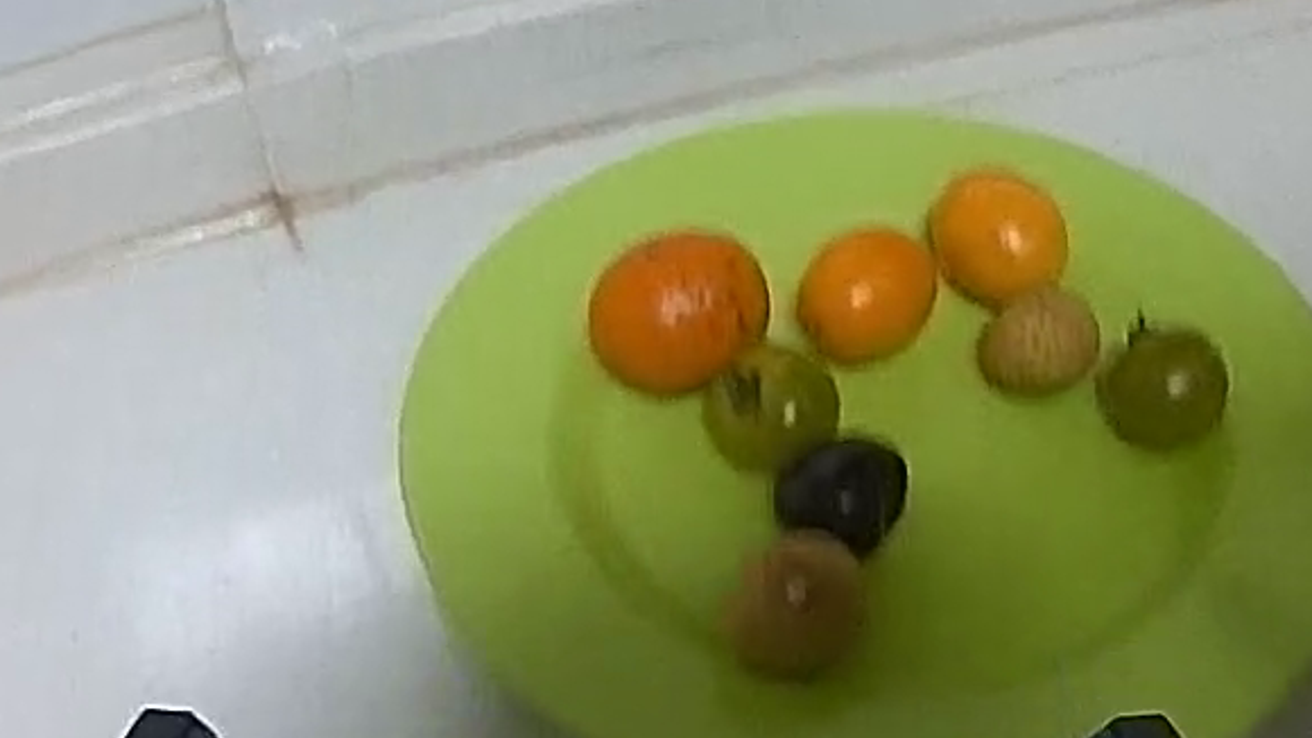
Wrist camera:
If only a small patch of counter is free, is the larger orange at x=686, y=299 the worse one to put there rather than the green plate at x=1064, y=576?
(a) yes (b) no
b
Which direction, left or right, would you tug the green plate at x=1064, y=576 to get it farther from the middle of the image?
(a) left (b) right
b
If a slot were cut just big enough for the larger orange at x=686, y=299 to pass through lying flat, could the green plate at x=1064, y=576 also pass through it?
(a) no (b) yes
a
Viewed in portrait after a clockwise quarter-turn, does the green plate at x=1064, y=576 lie toward the bottom or top?
(a) bottom (b) top
a
